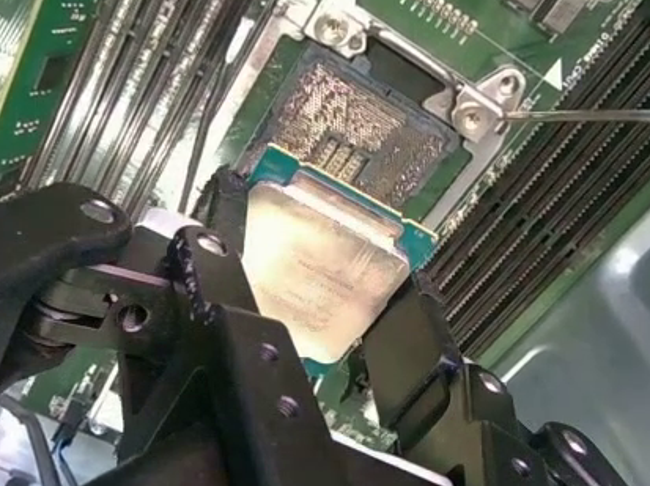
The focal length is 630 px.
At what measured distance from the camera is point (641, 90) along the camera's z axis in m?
0.181

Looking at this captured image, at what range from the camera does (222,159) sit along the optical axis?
185 mm

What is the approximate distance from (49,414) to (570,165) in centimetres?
20.3

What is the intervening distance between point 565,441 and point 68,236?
0.303 ft

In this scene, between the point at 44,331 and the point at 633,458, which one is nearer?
the point at 44,331

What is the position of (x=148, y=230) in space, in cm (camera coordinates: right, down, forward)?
(-3.3, -0.2, 11.6)

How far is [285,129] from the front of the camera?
181 millimetres

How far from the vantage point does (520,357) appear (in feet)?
0.721

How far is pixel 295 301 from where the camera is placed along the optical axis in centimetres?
15.0

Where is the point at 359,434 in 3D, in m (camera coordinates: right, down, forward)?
(0.014, 0.075, 0.242)

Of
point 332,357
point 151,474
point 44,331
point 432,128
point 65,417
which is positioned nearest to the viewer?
point 151,474

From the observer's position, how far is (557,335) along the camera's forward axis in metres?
0.210

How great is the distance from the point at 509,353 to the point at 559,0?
0.377ft

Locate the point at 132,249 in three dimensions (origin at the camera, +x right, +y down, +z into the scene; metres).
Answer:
(-0.034, 0.001, 0.108)

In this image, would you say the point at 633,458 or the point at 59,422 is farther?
the point at 59,422

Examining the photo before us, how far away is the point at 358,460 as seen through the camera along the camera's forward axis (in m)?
0.085

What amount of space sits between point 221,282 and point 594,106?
130 mm

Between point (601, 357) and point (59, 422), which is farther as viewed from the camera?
point (59, 422)

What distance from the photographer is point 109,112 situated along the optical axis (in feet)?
0.577

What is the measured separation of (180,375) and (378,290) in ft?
0.224

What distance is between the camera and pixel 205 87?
176 millimetres

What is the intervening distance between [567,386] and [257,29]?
0.140m

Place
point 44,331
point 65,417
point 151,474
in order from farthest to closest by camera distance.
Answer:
point 65,417 > point 44,331 > point 151,474
